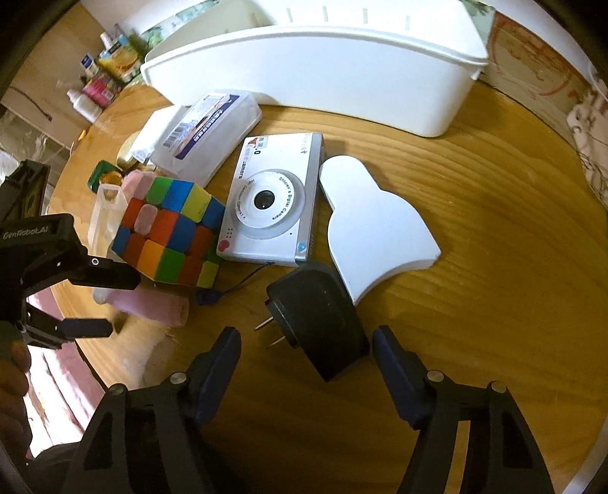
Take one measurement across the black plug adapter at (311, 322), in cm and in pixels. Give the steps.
Real span ≈ 5.5 cm
Endpoints: (281, 278), (343, 369)
Span in pixels = √((343 - 281)² + (369 - 278)²) = 110 px
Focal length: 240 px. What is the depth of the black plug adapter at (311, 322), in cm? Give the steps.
Depth = focal length × real span / span in pixels = 240 × 5.5 / 110 = 12.0 cm
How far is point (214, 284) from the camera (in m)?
0.150
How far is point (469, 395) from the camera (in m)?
0.061
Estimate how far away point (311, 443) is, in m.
0.120
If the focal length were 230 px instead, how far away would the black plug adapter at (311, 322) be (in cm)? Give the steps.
Depth = focal length × real span / span in pixels = 230 × 5.5 / 110 = 11.5 cm
